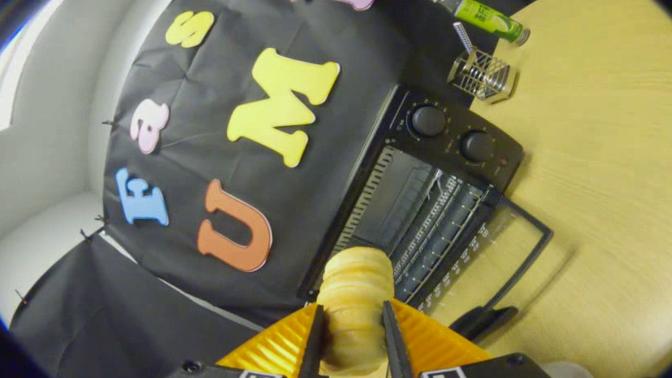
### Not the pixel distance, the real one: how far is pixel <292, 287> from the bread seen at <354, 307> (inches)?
31.3

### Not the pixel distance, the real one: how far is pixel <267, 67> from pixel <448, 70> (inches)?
21.5

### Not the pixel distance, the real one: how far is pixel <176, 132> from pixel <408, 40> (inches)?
34.6

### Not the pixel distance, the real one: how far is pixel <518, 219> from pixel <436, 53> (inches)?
22.8

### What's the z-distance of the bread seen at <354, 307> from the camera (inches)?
5.0

